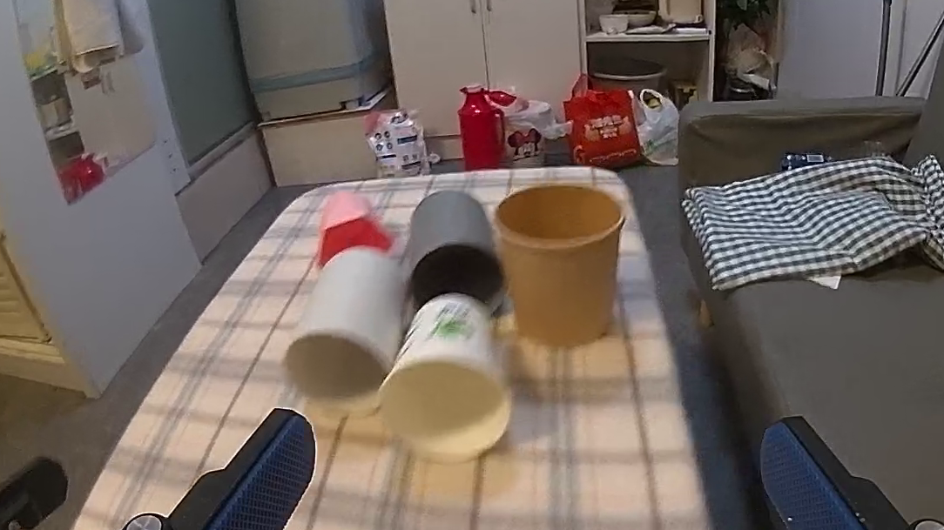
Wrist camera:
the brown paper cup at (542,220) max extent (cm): 11.6
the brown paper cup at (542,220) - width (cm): 7.2
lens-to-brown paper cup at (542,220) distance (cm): 38.7
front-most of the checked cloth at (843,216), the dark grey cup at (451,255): dark grey cup
